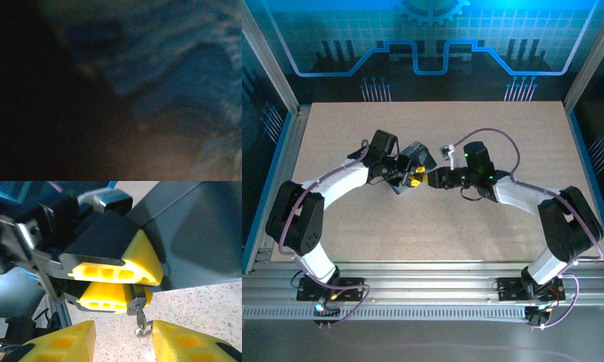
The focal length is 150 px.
Which way to the thin silvery key seen at (140, 321) from the tool tip, left or right? right
Let me know the depth of the small metal padlock seen at (133, 293). I'd say 10.7 centimetres.
In tool terms, how much left/right and up/down until the tool tip points at the small metal padlock seen at (133, 293)? Needs 0.7 centimetres to the right and 1.1 centimetres up to point at the small metal padlock seen at (133, 293).
What advance is still needed to bring the fingertips level with the thin silvery key seen at (140, 321)? 1.3 centimetres from the fingertips.
